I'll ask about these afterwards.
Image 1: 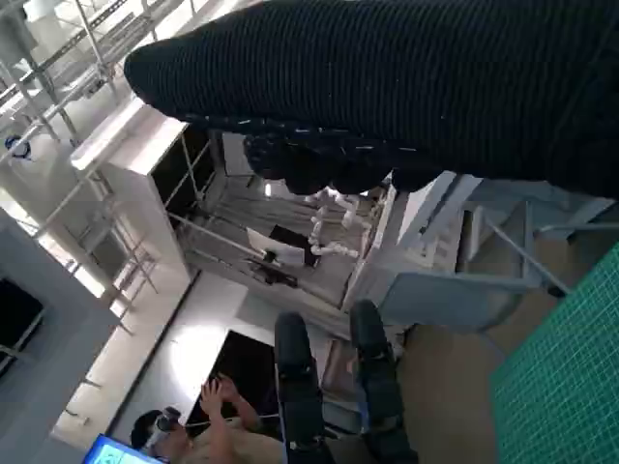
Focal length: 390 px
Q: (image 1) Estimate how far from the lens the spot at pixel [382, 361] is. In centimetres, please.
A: 17.2
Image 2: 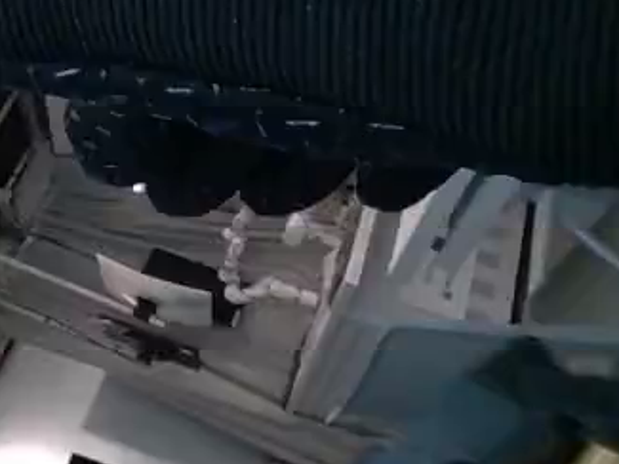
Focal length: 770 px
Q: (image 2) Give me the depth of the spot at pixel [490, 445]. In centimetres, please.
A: 19.1
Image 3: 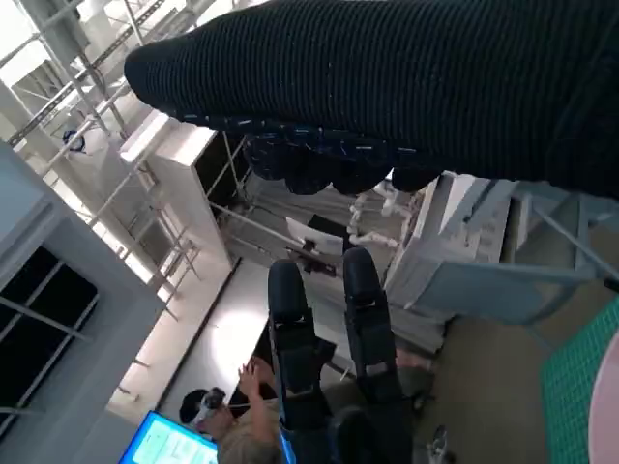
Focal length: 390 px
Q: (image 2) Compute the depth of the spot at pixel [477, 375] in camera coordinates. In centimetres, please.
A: 20.3
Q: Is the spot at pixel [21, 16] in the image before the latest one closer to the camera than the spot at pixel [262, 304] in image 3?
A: Yes.
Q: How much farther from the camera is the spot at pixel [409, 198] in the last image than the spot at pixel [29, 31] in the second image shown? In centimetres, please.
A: 373.9
